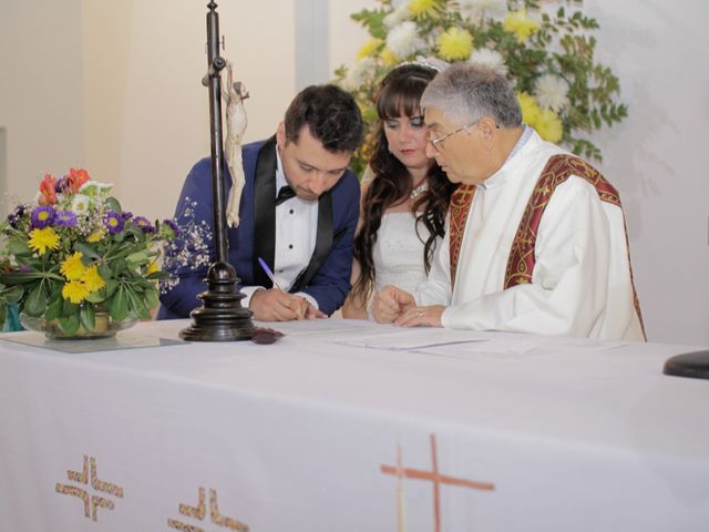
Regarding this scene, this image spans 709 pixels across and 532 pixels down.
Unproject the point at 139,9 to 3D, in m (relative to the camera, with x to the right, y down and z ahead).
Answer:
(-1.80, -2.15, 7.93)

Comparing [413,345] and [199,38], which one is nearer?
[413,345]

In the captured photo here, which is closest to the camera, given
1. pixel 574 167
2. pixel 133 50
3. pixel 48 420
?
pixel 48 420

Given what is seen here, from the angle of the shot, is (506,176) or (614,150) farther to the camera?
(614,150)

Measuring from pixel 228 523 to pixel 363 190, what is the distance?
2.94m

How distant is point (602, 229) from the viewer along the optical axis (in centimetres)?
325

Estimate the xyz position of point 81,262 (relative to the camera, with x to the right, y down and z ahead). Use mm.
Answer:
(-730, -10, 2533)

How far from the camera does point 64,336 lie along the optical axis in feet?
8.62

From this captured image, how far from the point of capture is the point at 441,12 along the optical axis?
5.22 metres

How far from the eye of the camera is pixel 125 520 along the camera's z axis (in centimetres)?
207

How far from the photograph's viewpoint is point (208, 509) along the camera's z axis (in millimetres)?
1893

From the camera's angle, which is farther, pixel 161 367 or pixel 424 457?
pixel 161 367

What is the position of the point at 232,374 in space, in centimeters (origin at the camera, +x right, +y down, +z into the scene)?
(-26, 23, 204)

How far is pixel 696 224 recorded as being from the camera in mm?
5141

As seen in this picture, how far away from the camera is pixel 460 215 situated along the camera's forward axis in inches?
152

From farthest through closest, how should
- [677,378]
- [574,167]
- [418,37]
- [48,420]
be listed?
[418,37] > [574,167] > [48,420] > [677,378]

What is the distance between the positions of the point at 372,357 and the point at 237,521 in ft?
1.91

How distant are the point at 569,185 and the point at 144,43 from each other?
17.8 ft

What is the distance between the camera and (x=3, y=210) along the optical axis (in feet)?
25.3

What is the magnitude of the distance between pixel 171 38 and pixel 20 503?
19.2ft

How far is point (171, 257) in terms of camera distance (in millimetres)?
3113

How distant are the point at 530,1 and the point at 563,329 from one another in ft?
9.47

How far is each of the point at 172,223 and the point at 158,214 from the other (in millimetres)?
5186
